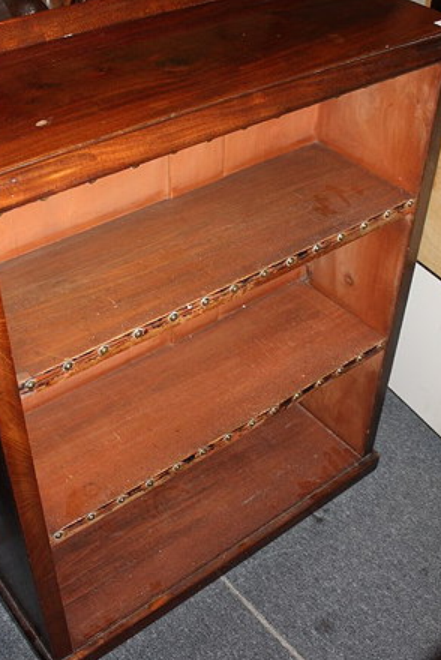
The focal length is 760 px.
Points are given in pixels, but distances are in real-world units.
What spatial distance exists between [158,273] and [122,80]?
312 mm

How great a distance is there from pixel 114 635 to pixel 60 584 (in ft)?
0.49

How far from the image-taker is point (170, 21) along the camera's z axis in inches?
45.2

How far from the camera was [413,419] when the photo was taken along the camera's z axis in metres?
2.04

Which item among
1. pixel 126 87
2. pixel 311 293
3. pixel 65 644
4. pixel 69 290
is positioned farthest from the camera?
pixel 311 293

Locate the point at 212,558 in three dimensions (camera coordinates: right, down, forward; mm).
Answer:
(-18, 471, 1608)

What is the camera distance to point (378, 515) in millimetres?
1819

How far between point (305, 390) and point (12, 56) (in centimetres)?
79

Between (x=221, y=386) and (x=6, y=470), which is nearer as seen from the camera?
(x=6, y=470)

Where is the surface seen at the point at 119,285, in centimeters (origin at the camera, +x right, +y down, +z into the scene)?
(-16, -7, 116)

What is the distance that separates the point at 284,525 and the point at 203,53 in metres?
1.05

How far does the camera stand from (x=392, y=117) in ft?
4.42

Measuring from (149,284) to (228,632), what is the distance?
32.4 inches

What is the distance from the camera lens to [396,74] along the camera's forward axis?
110 centimetres

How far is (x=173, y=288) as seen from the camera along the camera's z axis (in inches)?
45.4

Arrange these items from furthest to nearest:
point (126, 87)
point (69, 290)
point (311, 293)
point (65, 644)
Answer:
1. point (311, 293)
2. point (65, 644)
3. point (69, 290)
4. point (126, 87)

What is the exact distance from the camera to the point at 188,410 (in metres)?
1.41

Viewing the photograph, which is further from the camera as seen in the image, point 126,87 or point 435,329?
point 435,329

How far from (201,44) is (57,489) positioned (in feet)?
2.45

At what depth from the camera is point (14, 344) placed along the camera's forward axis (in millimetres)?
1061

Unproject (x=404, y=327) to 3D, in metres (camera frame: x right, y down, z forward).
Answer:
(0.45, -0.01, 1.87)

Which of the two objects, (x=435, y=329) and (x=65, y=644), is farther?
(x=435, y=329)

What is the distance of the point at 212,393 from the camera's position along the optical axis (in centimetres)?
144
